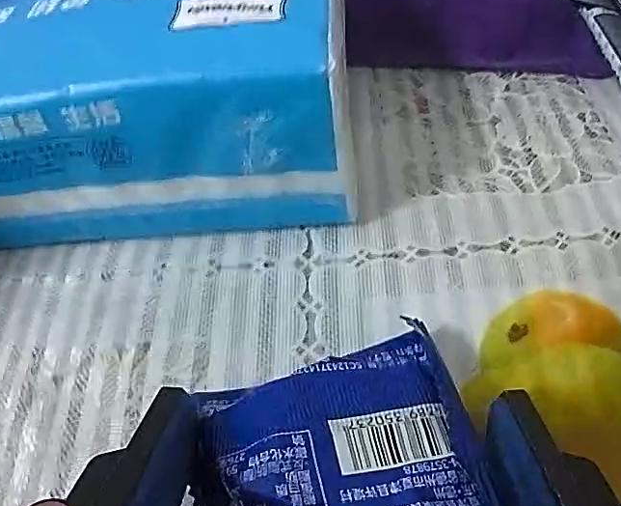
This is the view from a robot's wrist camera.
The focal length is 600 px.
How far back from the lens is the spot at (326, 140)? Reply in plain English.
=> The z-distance from the camera to the spot at (326, 140) is 0.133 metres.
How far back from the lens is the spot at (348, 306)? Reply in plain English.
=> The z-distance from the camera to the spot at (348, 306) is 0.146 metres.
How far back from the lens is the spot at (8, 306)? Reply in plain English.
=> The z-distance from the camera to the spot at (8, 306) is 0.158 metres.
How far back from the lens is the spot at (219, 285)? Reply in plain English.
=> The z-distance from the camera to the spot at (219, 285) is 0.155 metres.
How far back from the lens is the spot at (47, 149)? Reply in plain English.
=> The z-distance from the camera to the spot at (47, 149) is 0.136 metres.
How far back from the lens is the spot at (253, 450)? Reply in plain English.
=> The z-distance from the camera to the spot at (253, 450) is 0.104 metres.
